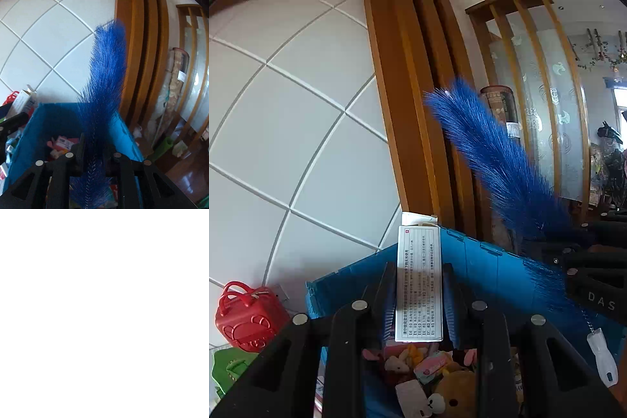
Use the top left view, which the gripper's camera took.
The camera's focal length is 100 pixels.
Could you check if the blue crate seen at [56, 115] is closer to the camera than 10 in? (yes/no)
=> no
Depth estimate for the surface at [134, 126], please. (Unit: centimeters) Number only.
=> 96.2
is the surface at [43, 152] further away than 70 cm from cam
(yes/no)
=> no
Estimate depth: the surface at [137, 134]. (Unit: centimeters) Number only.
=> 95.9
